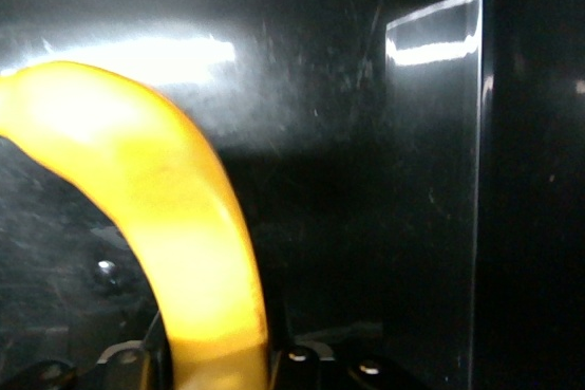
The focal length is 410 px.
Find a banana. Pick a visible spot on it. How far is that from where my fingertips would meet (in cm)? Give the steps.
Where the fingertips would meet: pixel (224, 324), depth ≈ 16.4 cm
Banana: pixel (173, 229), depth ≈ 11.7 cm
Forward = object depth - fingertip depth = 11.7 - 16.4 = -4.7 cm
Right of the fingertips ≈ -1.2 cm
Down from the fingertips ≈ -4.5 cm
Total distance = √(forward² + right² + down²) = √((-4.7)² + (-1.2)² + (-4.5)²) = 6.6 cm
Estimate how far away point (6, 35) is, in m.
0.141
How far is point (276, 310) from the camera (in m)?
0.150
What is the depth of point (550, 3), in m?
0.137
